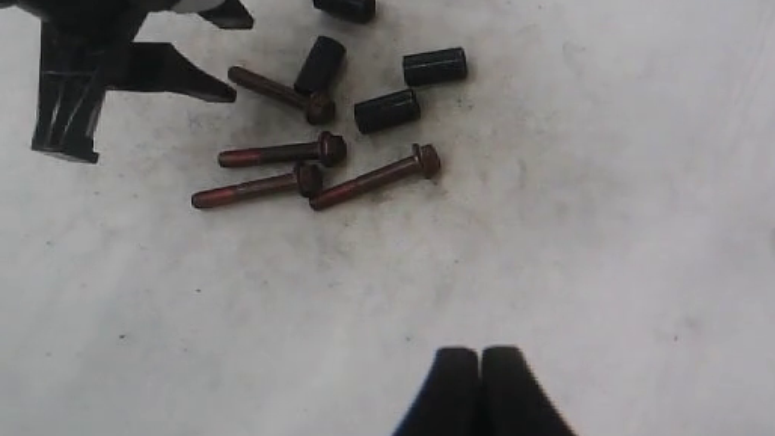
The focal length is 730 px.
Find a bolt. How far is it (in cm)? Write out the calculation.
Position in the image: (422, 163)
Opposite edges: (318, 193), (438, 156)
Apparent size = sqrt((438 - 318)**2 + (193 - 156)**2) = 126 px
True size ~ 6.9 cm
Distance from the camera = focal length * true size / apparent size = 730 * 6.9 / 126 = 40.0 cm
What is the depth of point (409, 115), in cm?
40.3
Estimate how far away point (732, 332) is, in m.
0.344
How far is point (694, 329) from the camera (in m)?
0.348
